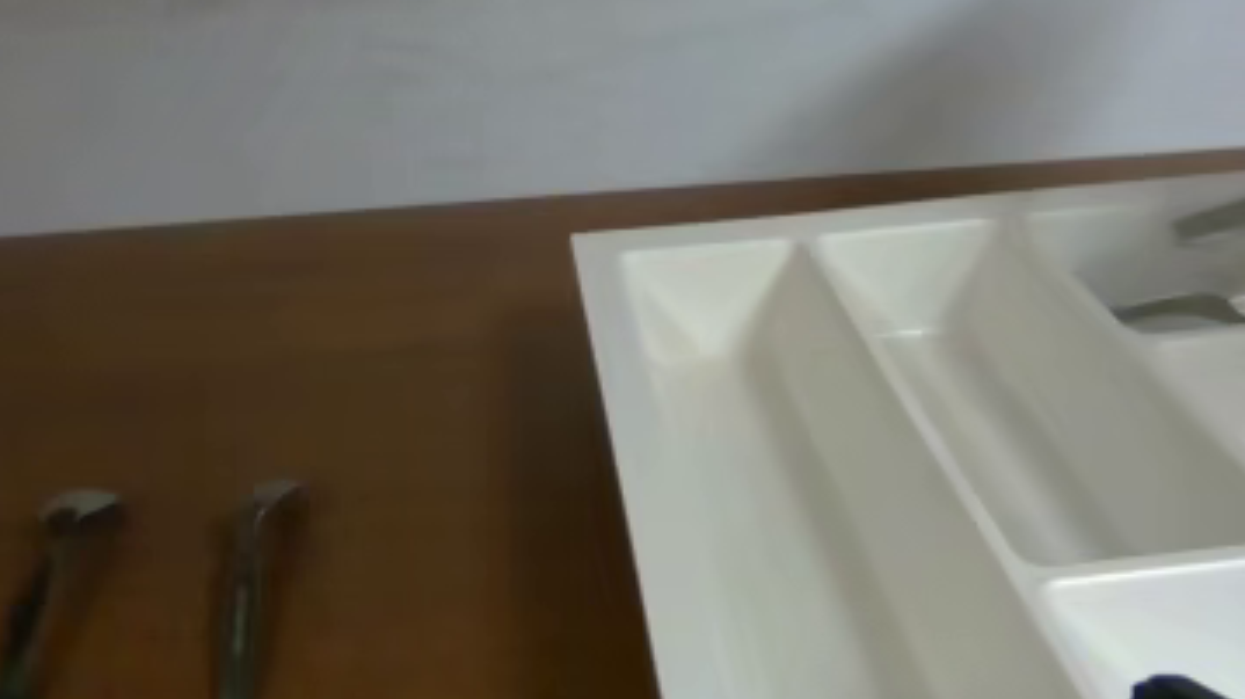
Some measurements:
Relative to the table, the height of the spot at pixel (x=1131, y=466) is 2.0cm.
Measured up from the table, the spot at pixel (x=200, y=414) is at 0.0cm.
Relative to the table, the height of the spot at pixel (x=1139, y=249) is 2.9cm.
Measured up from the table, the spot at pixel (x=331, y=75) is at 7.3cm.
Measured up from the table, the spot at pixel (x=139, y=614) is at 0.0cm.
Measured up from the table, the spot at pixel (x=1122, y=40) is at 6.2cm.
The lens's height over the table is 24.5cm.
